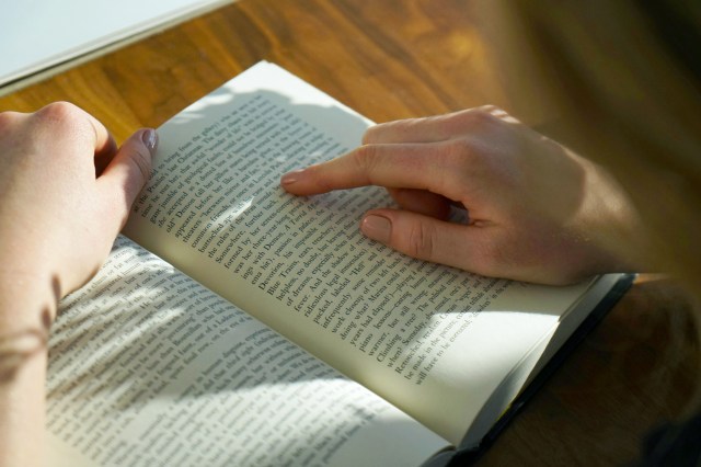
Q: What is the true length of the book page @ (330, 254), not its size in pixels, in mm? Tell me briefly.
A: The longest side of the book page @ (330, 254) is approximately 205 mm.
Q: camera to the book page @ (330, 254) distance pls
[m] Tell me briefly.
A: Measured from the camera, the book page @ (330, 254) is 0.652 m away.
